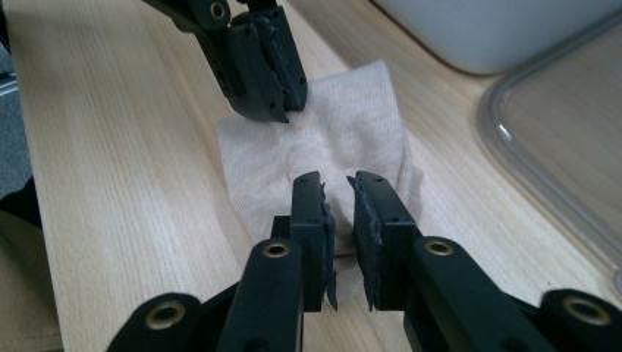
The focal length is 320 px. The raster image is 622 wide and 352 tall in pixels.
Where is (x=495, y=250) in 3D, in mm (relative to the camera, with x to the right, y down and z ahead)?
(80, 32, 137)

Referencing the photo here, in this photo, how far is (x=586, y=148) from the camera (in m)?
0.157

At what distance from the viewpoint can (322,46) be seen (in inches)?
7.77

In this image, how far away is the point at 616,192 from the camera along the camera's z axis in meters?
0.146

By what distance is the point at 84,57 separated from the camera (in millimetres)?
201

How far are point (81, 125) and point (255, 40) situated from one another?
0.421 feet

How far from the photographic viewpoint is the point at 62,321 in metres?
0.131

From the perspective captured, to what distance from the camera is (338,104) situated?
0.135 metres

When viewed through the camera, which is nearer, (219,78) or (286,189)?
(219,78)

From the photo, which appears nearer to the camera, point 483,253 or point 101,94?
point 483,253

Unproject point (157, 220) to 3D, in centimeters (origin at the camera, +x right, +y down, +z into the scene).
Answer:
(-7.2, 2.1, 14.9)

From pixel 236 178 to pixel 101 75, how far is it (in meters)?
0.126

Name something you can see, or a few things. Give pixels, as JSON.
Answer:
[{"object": "cloth", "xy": [345, 125]}]

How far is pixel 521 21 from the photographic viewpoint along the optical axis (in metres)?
0.144

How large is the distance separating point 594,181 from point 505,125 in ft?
0.152

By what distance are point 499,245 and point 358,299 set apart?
0.067 meters

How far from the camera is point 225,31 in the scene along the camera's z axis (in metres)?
0.106

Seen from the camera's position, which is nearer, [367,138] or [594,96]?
[367,138]
